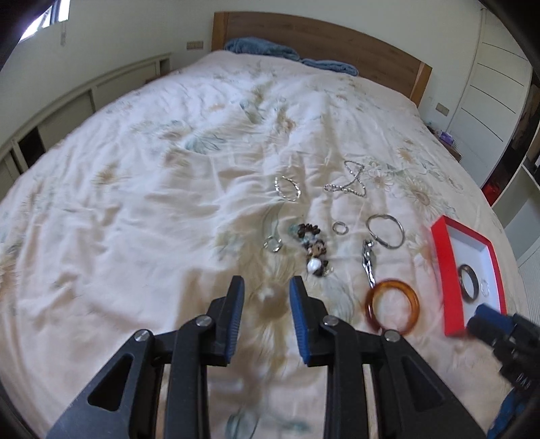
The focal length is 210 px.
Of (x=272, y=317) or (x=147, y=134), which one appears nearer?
(x=272, y=317)

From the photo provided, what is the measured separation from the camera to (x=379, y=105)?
873 mm

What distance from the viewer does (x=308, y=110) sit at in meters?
0.517

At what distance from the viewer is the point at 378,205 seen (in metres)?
0.322

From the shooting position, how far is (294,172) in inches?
12.15

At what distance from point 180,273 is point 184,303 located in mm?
30

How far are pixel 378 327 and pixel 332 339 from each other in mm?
171

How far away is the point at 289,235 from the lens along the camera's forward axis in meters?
0.248

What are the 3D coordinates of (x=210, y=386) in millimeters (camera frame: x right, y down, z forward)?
(-44, 123, 120)

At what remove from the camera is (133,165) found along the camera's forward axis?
0.298 m

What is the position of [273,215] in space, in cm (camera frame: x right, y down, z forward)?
(0.8, -1.4, 25.6)

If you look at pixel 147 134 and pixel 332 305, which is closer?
pixel 332 305

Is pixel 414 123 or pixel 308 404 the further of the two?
pixel 414 123

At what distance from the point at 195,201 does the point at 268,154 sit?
6.43 inches

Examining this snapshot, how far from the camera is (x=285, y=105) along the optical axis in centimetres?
54.6

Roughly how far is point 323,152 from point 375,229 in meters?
0.170

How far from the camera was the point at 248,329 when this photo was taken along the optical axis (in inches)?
6.88

